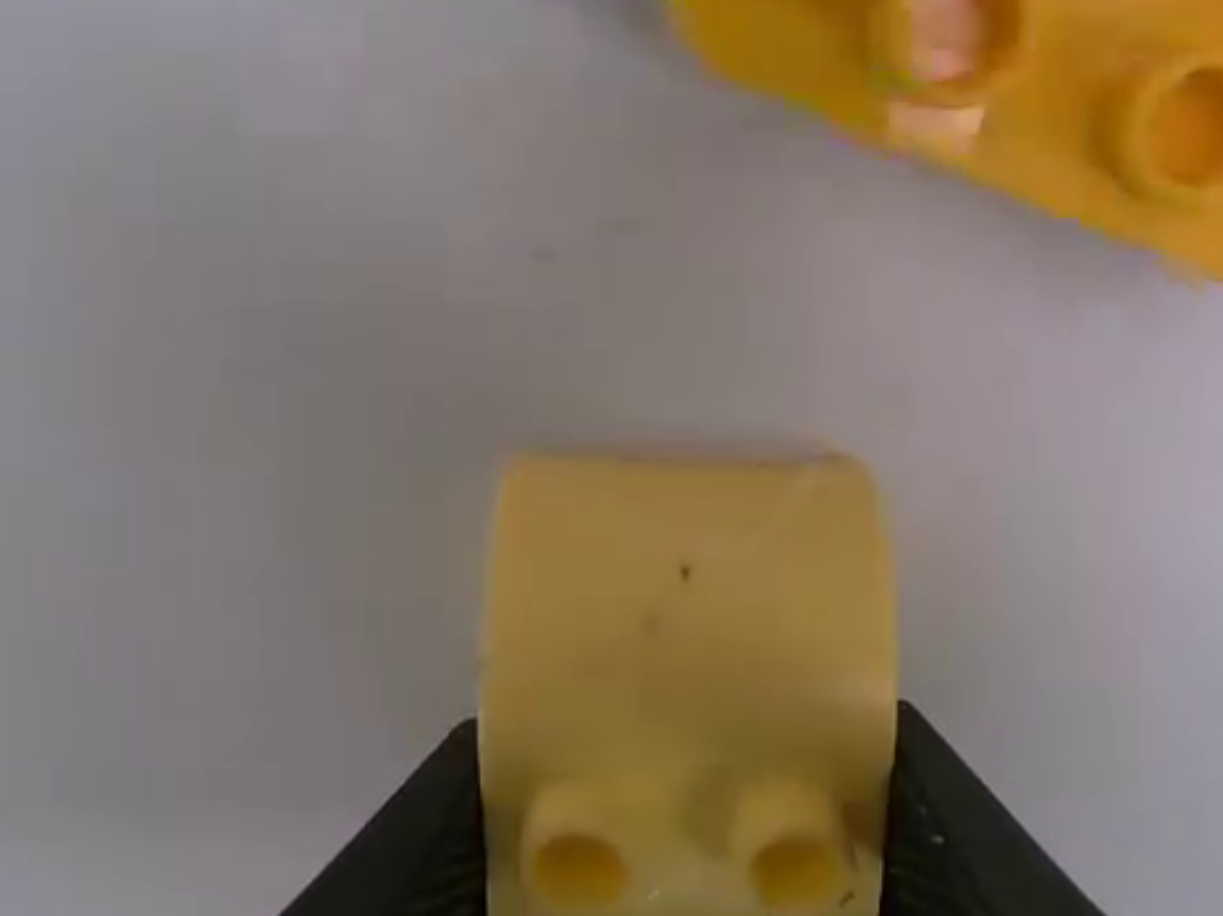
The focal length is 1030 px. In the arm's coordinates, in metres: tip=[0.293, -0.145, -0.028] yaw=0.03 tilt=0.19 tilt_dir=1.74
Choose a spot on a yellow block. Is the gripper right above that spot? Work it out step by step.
Yellow block: at (691, 688)
Going straight down, the gripper lands at: (686, 767)
Gap right in the image ≈ 0.001 m
Gap up in the image ≈ 0.018 m
Image right, in the arm's axes = (cos(yaw), sin(yaw)) = (cos(0.03), sin(0.03)) = (1.000, 0.030)
Image up, in the arm's axes = (-sin(yaw), cos(yaw)) = (-0.030, 1.000)
Move = gap right × image right + gap up × image up = 0.001 × (1.000, 0.030) + 0.018 × (-0.030, 1.000) = (0.000, 0.018) m
Goal = tip + move = (0.293, -0.145) + (0.000, 0.018) = (0.293, -0.127) m
Distance to move = √(0.000² + 0.018²) = 0.018 m
Lined up (within 0.02 m)? 0.018 < 0.02, so yes
